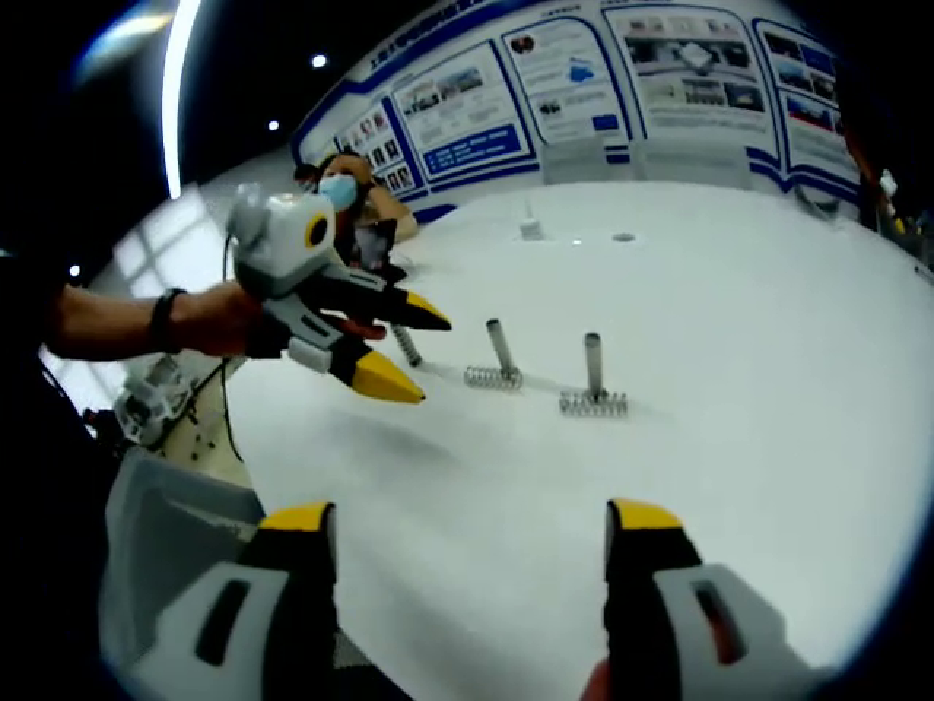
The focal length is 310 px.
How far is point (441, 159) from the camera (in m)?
2.33
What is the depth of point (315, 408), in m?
0.34
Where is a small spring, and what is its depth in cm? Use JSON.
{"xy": [485, 378], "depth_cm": 28.1}
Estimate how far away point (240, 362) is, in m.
2.13
